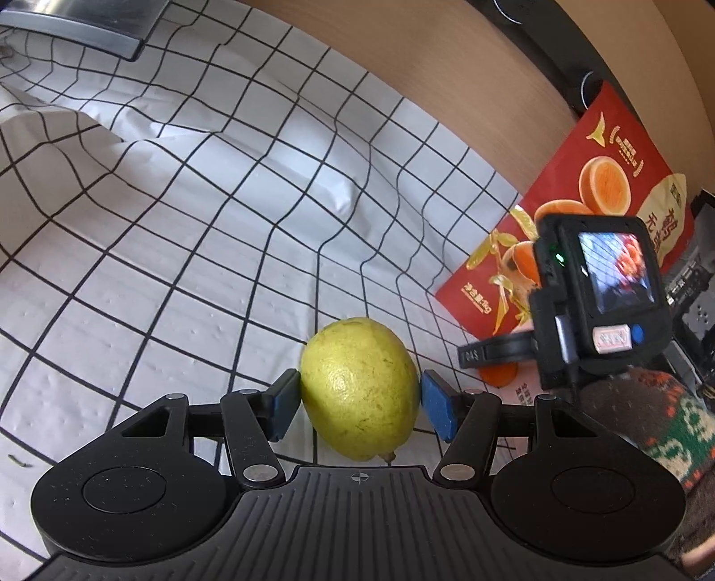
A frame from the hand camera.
In this image, the depth of the spot at column 175, row 417 is roughly 8 cm.
From the camera's viewpoint, the farther of the spot at column 431, row 310 and the spot at column 157, row 343 is the spot at column 431, row 310.
Relative to the camera, the spot at column 611, row 157 sits at a depth of 27 cm.
Out of the spot at column 282, row 55 and the spot at column 132, row 137, closest to the camera is the spot at column 132, row 137.
The spot at column 132, row 137 lies at a distance from the spot at column 157, row 343 of about 19 cm.
The depth of the spot at column 309, row 148 is 27 cm.
The distance of the spot at column 611, row 157 from the spot at column 282, row 55 is about 37 cm.
Measured in 3D, the distance from the spot at column 175, row 417 to the spot at column 309, row 148 is 25 cm.
